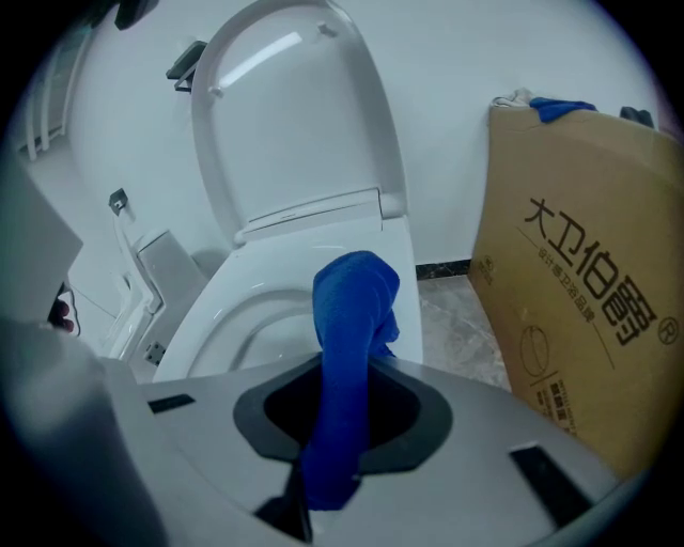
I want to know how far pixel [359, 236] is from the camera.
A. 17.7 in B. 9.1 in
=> B
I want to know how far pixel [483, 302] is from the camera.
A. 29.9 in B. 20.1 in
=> B
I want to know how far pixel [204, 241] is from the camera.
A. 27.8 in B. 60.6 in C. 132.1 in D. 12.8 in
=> A
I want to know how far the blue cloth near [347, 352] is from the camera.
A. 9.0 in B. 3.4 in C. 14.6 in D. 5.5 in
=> B
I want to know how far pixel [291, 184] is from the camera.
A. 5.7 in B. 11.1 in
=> B
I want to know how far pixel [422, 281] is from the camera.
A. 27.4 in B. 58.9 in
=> A
